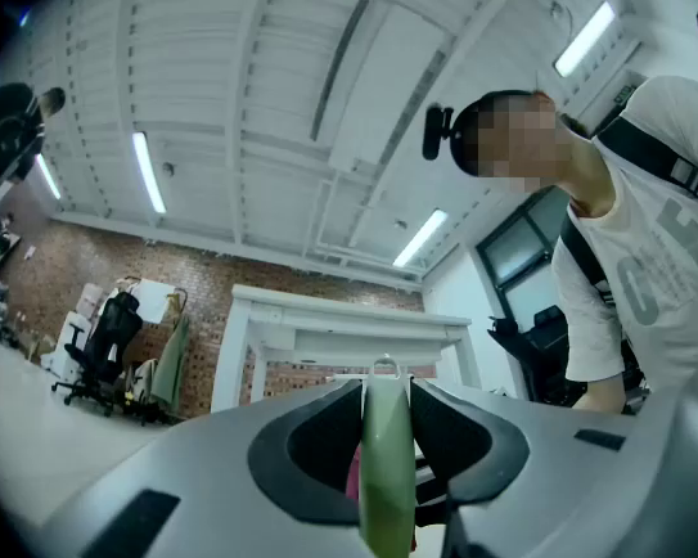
What's the camera depth reading for the spot at (282, 215)?
a. 136 cm
b. 618 cm
c. 64 cm
d. 290 cm
Answer:
d
What's the camera depth reading for the spot at (341, 277)?
a. 687 cm
b. 341 cm
Answer:
b
What's the camera depth reading for the spot at (305, 320)?
a. 113 cm
b. 52 cm
Answer:
b
What's the camera depth reading for the spot at (340, 180)?
a. 60 cm
b. 243 cm
c. 121 cm
Answer:
b
